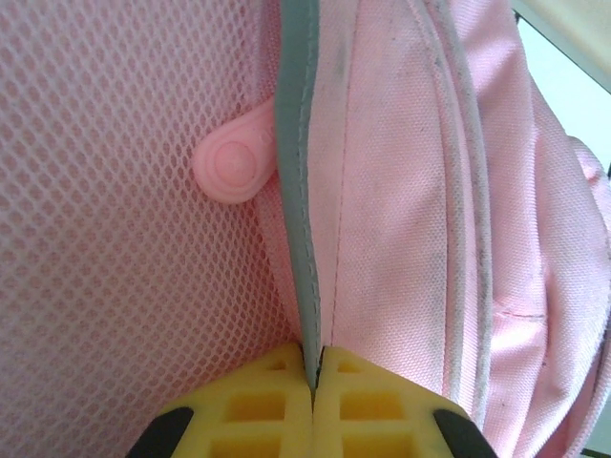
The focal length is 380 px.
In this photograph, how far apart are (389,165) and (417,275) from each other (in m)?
0.030

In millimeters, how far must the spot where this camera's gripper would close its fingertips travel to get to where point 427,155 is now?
64

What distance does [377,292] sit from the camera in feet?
0.327

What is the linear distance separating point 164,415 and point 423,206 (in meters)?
0.078

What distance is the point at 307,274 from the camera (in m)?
0.077

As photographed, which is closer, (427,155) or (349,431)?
(349,431)

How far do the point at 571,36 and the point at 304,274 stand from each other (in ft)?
0.720

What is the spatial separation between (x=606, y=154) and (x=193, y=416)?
258 mm

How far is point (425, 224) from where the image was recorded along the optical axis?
0.102 meters

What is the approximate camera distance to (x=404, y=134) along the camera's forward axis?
10.1 centimetres

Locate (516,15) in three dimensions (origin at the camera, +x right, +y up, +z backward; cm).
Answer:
(10.6, 10.7, -18.6)

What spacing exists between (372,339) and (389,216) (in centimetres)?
3.3

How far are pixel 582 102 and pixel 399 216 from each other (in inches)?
7.06

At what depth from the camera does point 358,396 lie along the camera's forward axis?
0.231 feet

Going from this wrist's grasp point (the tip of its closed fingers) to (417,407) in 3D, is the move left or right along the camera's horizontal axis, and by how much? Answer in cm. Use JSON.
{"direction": "right", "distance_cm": 1.8}

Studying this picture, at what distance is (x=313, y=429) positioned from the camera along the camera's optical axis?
60mm

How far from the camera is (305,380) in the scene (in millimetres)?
74

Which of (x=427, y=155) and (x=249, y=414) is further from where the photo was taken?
(x=427, y=155)

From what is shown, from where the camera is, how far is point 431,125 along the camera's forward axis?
3.99 inches

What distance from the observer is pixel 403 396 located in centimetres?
6.8

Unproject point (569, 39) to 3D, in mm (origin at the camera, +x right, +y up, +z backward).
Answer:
(142, 102, -200)

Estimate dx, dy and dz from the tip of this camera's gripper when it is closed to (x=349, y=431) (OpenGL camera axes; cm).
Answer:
(0.6, 0.3, 3.6)

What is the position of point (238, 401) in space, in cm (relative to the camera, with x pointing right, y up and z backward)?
(-1.2, -3.1, -6.9)
